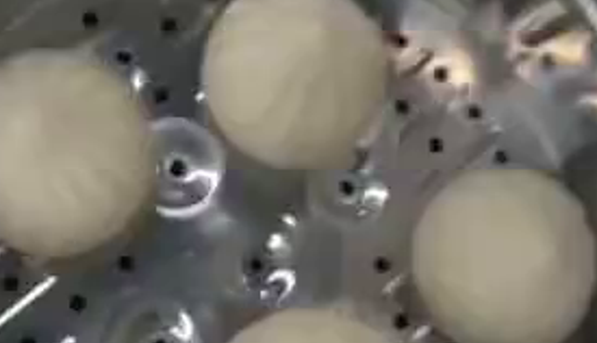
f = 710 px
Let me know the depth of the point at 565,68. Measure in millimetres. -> about 281 mm
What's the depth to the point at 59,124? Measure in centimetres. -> about 24.5 cm
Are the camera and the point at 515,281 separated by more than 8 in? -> yes
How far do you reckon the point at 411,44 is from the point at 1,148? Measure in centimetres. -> about 17.7 cm
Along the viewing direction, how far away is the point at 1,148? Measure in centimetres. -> about 24.0 cm
